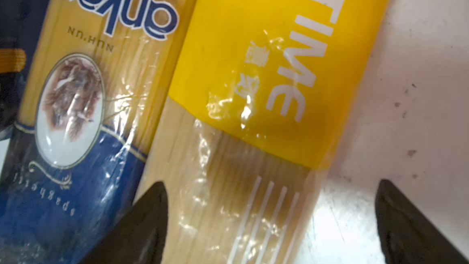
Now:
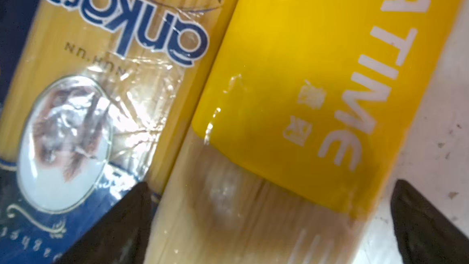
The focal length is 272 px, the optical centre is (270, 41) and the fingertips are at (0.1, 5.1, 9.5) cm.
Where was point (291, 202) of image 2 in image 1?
[248, 153]
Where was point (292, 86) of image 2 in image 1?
[240, 47]
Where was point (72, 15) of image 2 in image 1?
[72, 5]
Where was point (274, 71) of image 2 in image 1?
[226, 36]
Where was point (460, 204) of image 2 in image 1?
[419, 161]
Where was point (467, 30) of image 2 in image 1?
out of view
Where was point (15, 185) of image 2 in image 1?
[34, 145]
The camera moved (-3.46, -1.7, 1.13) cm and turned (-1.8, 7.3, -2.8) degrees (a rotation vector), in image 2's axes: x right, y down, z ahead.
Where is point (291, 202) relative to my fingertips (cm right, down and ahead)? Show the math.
Same point in image 1: (248, 153)
Lens distortion: small
Corrected for the turn = (248, 153) rotated by (1.8, -7.3, 2.8) degrees = (208, 143)
Shift in x = 208 - 291 = -83 px
Pixels from centre = 208 - 270 = -62 px
Depth = (focal length * move right - pixels from centre * move ahead) / shift = (272 * (-3.46) - (-62) * 1.13) / (-83) = (-941.12 - (-70.06)) / (-83) = -871.06 / (-83) = 10.5 cm
Right of the camera: about 0.8 cm
Down from the camera: about 5.8 cm
From the fingertips = (right, down, depth) - fingertips = (0.8, 5.8, 10.5) - (0.1, 5.1, 9.5) = (0.7, 0.7, 1.0) cm
Would closing now pinch that exact spot? maybe
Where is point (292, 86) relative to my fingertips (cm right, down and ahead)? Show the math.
Same point in image 1: (240, 47)
Lens distortion: small
Corrected for the turn = (240, 47) rotated by (1.8, -7.3, 2.8) degrees = (204, 36)
Shift in x = 204 - 292 = -88 px
Pixels from centre = 204 - 270 = -66 px
Depth = (focal length * move right - pixels from centre * move ahead) / shift = (272 * (-3.46) - (-66) * 1.13) / (-88) = (-941.12 - (-74.58)) / (-88) = -866.54 / (-88) = 9.8 cm
Right of the camera = (x - centre x) * depth / focal length = (292 - 270) * 9.8 / 272 = 0.8 cm
Down from the camera = (y - centre y) * depth / focal length = (86 - 41) * 9.8 / 272 = 1.6 cm
From the fingertips = (right, down, depth) - fingertips = (0.8, 1.6, 9.8) - (0.1, 5.1, 9.5) = (0.7, -3.5, 0.3) cm
Would closing now pinch that exact spot? no
